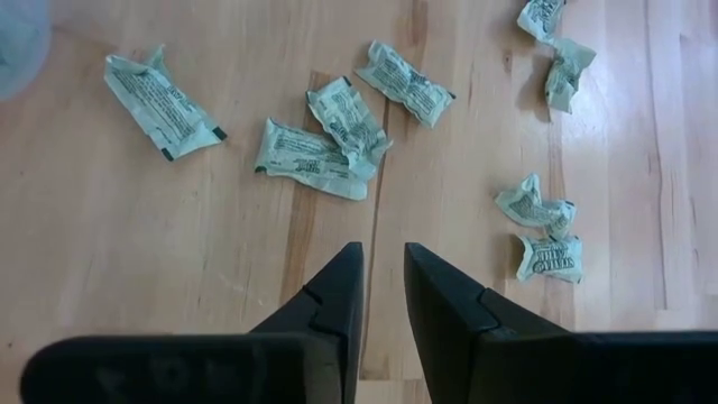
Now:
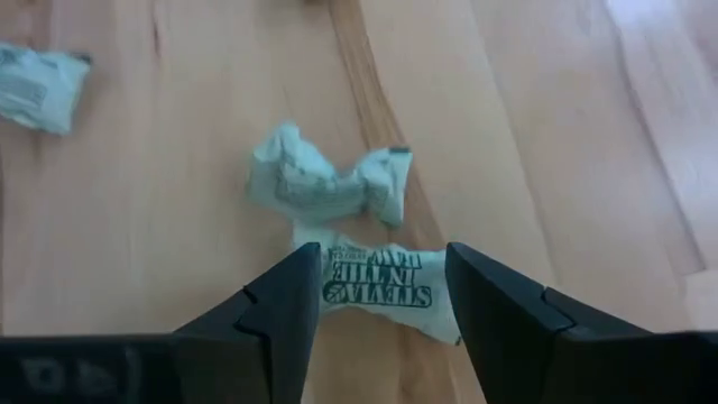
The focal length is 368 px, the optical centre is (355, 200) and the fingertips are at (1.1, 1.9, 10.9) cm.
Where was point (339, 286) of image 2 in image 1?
[540, 263]
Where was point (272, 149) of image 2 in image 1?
[528, 185]
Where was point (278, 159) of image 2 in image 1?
[529, 191]
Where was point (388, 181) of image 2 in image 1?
[568, 218]
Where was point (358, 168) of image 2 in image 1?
[561, 208]
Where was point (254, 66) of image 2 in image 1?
[510, 131]
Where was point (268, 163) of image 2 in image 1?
[524, 191]
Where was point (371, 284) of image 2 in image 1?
[553, 260]
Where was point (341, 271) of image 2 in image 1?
[541, 255]
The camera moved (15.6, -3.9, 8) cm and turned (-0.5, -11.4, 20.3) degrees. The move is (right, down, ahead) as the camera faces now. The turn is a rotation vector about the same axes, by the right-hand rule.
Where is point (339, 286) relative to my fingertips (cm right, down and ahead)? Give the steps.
Same point in image 1: (540, 263)
Lens distortion: small
Corrected for the turn = (540, 263) rotated by (0.5, 11.4, -20.3) degrees = (654, 177)
Shift in x = 654 − 339 = 315 px
Pixels from centre = 654 − 355 = 299 px
Depth = (focal length × move right − pixels from centre × move ahead) ÷ shift = (368 × 15.6 − 299 × 8) ÷ 315 = (5740.8 − 2392) ÷ 315 = 3348.8 ÷ 315 = 10.6 cm
Right of the camera = (x − centre x) × depth ÷ focal length = (339 − 355) × 10.6 ÷ 368 = -0.5 cm
Down from the camera = (y − centre y) × depth ÷ focal length = (286 − 200) × 10.6 ÷ 368 = 2.5 cm
Offset = (right, down, depth) − fingertips = (-0.5, 2.5, 10.6) − (1.1, 1.9, 10.9) = (-1.6, 0.6, -0.3) cm
If I closed now, would that point be between the fingertips? yes
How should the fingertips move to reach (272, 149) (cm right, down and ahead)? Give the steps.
Same point in image 1: (528, 185)
Lens distortion: small
Corrected for the turn = (528, 185) rotated by (0.5, 11.4, -20.3) degrees = (607, 99)
Shift in x = 607 − 272 = 335 px
Pixels from centre = 607 − 355 = 252 px
Depth = (focal length × move right − pixels from centre × move ahead) ÷ shift = (368 × 15.6 − 252 × 8) ÷ 335 = (5740.8 − 2016) ÷ 335 = 3724.8 ÷ 335 = 11.1 cm
Right of the camera = (x − centre x) × depth ÷ focal length = (272 − 355) × 11.1 ÷ 368 = -2.5 cm
Down from the camera = (y − centre y) × depth ÷ focal length = (149 − 200) × 11.1 ÷ 368 = -1.5 cm
Offset = (right, down, depth) − fingertips = (-2.5, -1.5, 11.1) − (1.1, 1.9, 10.9) = (-3.6, -3.4, 0.2) cm
If I closed now, would that point be between the fingertips? no
